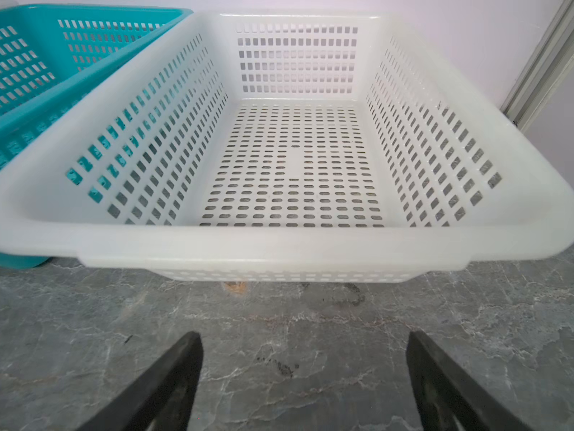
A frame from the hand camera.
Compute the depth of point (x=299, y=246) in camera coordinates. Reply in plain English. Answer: In this image, the depth of point (x=299, y=246) is roughly 8.9 centimeters.
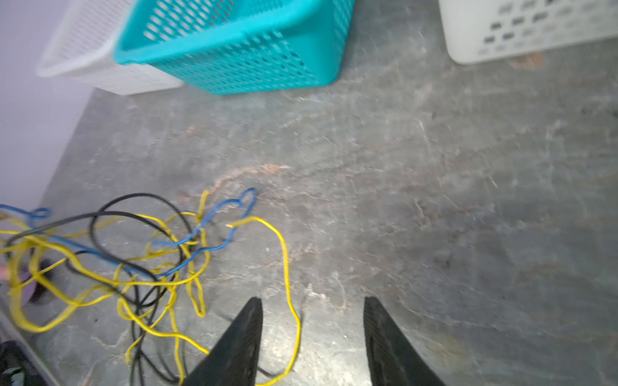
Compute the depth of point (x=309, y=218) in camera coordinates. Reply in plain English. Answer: In this image, the depth of point (x=309, y=218) is roughly 20.5 centimeters.
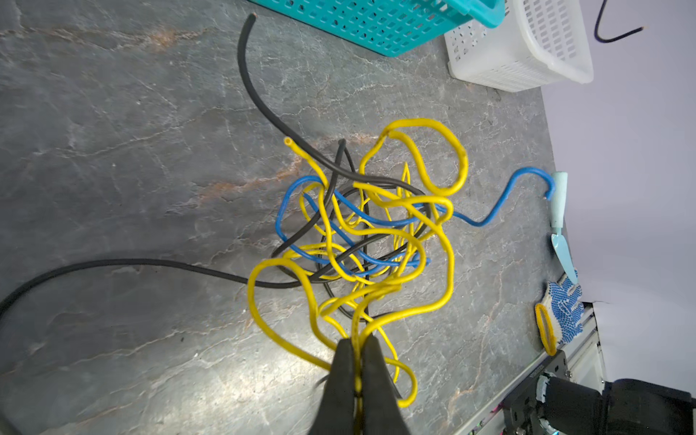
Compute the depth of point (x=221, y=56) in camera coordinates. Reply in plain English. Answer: In this image, the depth of point (x=221, y=56) is roughly 18.1 centimeters.
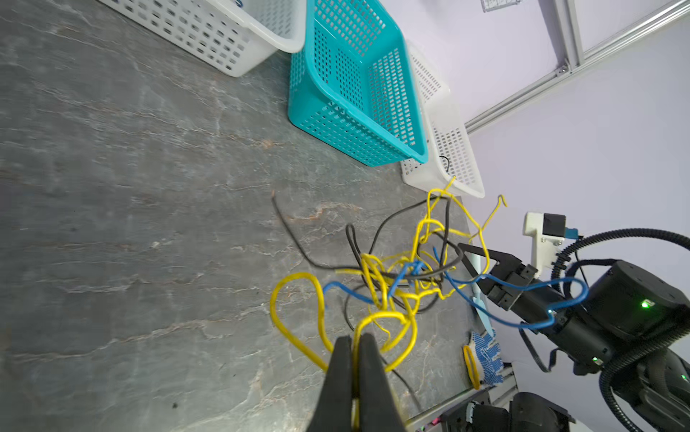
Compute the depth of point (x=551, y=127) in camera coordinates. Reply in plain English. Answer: In this image, the depth of point (x=551, y=127) is roughly 73.5 centimeters.
